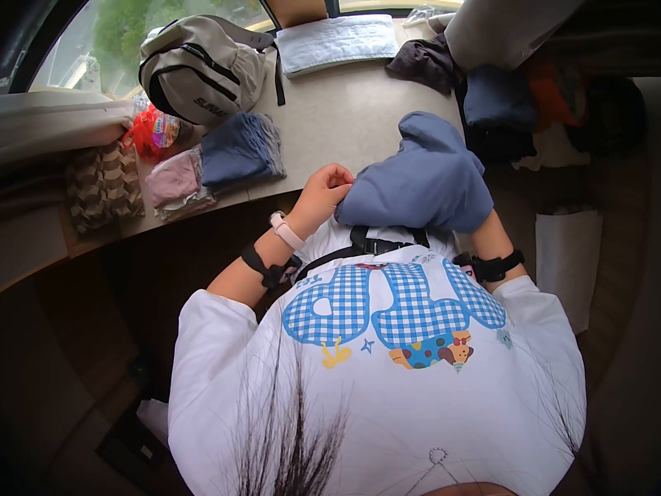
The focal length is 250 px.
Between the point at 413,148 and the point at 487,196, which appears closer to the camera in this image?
the point at 487,196

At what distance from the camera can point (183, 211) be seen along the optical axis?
0.806 m

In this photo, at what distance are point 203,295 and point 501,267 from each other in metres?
0.416

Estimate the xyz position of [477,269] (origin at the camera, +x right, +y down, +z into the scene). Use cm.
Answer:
(23.4, 3.5, 35.5)

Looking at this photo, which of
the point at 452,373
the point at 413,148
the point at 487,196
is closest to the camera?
the point at 452,373

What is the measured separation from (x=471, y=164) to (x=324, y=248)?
248mm

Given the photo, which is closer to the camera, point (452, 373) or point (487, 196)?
point (452, 373)

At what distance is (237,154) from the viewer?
0.698 m

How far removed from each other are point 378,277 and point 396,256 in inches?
3.63

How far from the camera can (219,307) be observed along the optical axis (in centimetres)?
27.3

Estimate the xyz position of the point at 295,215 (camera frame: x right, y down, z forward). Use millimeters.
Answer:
(-47, -43, 336)

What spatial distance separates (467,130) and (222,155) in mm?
780

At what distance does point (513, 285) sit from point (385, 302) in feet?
0.770

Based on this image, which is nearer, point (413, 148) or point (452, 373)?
point (452, 373)

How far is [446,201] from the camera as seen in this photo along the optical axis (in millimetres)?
308

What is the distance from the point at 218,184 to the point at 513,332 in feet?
2.747

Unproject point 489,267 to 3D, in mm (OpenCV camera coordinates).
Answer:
(239, 30, 329)

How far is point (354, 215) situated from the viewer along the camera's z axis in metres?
0.358

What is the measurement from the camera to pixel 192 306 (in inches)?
10.94

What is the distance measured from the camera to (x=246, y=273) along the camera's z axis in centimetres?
33.1

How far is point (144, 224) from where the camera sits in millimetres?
902

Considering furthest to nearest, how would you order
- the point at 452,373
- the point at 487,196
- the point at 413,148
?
the point at 413,148, the point at 487,196, the point at 452,373

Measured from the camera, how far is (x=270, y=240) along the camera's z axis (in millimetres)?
330
